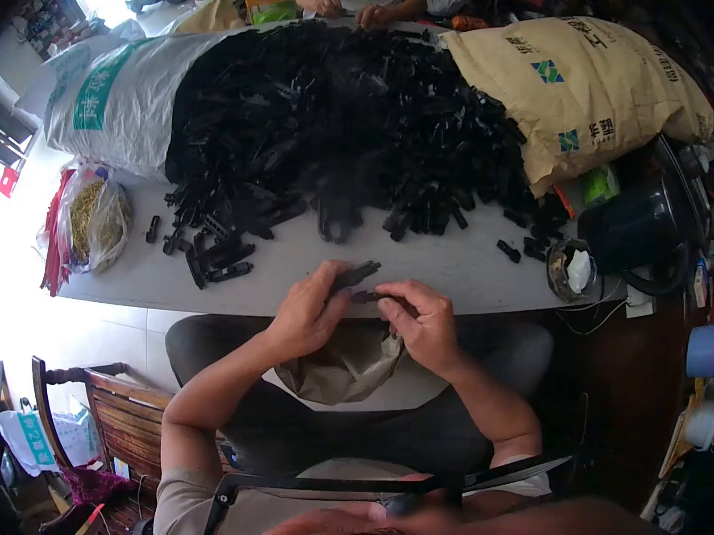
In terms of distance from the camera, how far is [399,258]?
40.6 cm

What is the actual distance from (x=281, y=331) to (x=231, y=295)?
0.131 m

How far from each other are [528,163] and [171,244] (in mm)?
629

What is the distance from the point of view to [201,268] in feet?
1.224

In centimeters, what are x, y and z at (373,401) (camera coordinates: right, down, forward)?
(3.3, 26.2, 49.2)

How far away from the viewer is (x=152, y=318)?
34.39 inches

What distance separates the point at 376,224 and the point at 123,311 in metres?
1.119

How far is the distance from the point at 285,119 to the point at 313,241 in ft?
0.653

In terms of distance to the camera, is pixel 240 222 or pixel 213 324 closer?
pixel 240 222

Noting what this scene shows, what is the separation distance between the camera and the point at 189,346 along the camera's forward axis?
386 millimetres

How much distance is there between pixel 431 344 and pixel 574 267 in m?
0.327

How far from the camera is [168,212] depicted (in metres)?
0.390

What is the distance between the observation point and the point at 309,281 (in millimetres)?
313

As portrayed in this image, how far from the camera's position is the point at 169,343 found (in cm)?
38.5

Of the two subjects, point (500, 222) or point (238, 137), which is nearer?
point (238, 137)

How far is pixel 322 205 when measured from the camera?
0.403 metres

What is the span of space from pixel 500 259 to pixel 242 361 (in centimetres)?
42.2

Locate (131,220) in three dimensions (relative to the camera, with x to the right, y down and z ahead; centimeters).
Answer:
(-43.2, -9.3, 38.8)

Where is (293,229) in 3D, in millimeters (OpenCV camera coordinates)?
(-95, -58, 403)

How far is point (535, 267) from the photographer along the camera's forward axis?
1.367 ft
